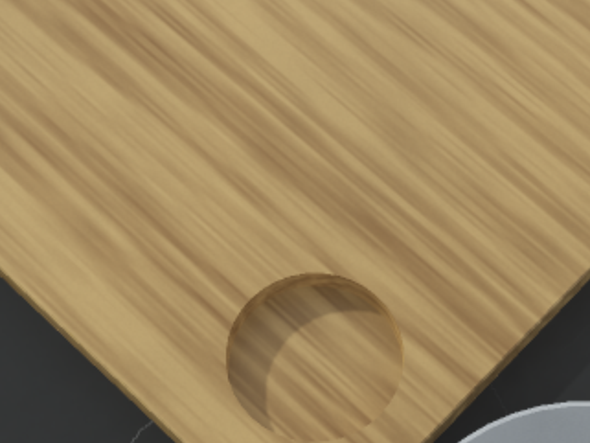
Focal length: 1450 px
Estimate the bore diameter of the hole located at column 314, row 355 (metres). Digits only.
0.04

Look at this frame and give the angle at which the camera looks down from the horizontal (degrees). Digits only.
66

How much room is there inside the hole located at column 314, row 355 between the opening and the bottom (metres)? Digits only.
0.01

